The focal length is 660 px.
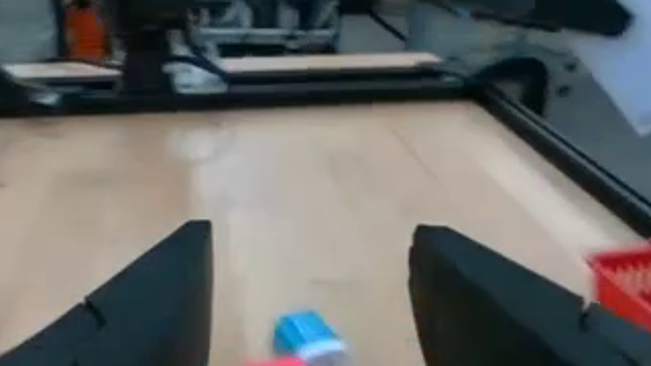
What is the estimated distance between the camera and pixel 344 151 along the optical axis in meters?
0.600

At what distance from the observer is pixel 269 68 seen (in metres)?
0.747

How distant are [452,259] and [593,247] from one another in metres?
0.432

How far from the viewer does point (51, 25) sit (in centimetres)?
254.2

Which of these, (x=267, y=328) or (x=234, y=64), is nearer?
(x=267, y=328)

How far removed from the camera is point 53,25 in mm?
2523

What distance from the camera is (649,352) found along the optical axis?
0.069m

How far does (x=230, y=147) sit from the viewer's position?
0.594m

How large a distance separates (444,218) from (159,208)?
0.211m

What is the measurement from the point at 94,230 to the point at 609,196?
0.391 meters

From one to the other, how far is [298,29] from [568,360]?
229.1 centimetres

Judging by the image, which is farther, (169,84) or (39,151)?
(169,84)

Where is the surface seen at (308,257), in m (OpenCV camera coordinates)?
(-0.013, 0.049, 0.449)

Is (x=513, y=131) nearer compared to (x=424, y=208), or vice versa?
(x=424, y=208)

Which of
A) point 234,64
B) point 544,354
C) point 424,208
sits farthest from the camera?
point 234,64

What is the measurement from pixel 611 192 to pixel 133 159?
1.261 ft

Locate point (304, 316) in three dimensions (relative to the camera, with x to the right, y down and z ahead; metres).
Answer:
(-0.012, 0.069, 0.355)

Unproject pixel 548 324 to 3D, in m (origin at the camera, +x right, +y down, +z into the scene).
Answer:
(0.023, 0.015, 0.074)

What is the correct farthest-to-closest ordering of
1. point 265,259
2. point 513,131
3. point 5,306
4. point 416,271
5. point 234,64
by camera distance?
point 234,64, point 513,131, point 265,259, point 5,306, point 416,271

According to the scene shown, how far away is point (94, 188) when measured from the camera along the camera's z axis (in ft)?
1.667

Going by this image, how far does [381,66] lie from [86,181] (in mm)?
390

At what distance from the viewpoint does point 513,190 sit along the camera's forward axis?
55.5 centimetres

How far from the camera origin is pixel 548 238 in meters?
0.496
